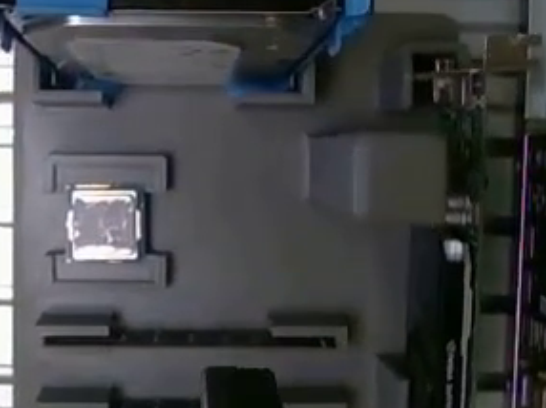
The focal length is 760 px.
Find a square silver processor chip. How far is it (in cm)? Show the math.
Location: (102, 216)
Edge pixels: (67, 224), (142, 224)
Size in pixels = 142 - 67 = 75 px
Real size ≈ 3.5 cm
Depth = focal length · real size / size in pixels = 760 · 3.5 / 75 = 35.5 cm
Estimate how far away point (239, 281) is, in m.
0.366
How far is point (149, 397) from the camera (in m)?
0.366
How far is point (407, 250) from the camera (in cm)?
36.8
